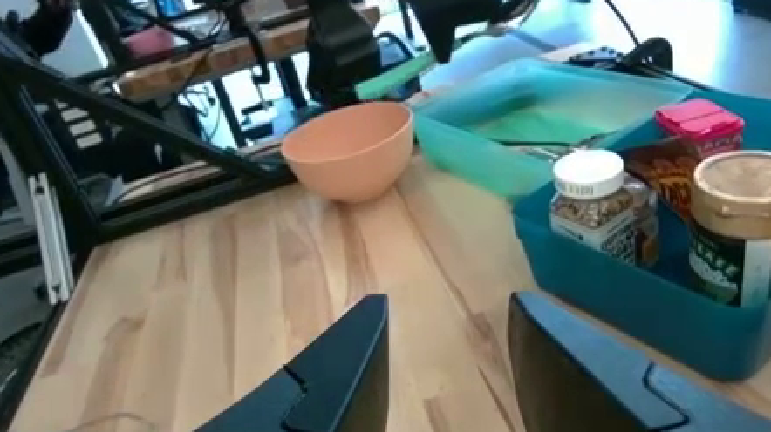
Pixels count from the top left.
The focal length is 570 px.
1. Panning which way, left or right, would be sensible if you want the pink box @ (700, 122) centred in the shot?
right
2. Suppose the white-capped jar was accidentally set down in the tan lid's spot. To return it, should it go left or right in this view?
left
3. Packing a shelf left to right in the order shown in the photo, does the white-capped jar go in after or before the tan lid?
before
